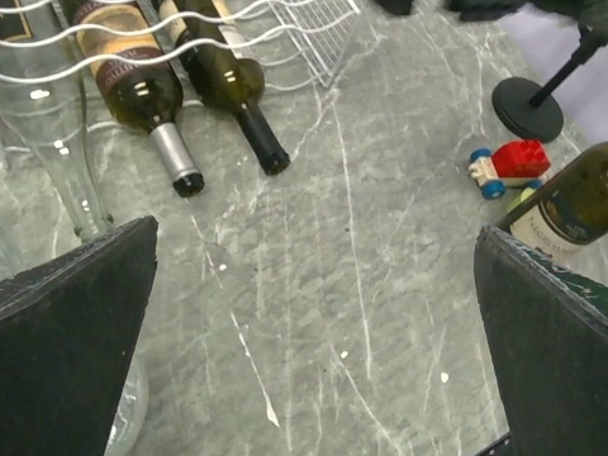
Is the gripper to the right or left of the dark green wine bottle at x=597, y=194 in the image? left
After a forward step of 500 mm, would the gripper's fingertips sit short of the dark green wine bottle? no
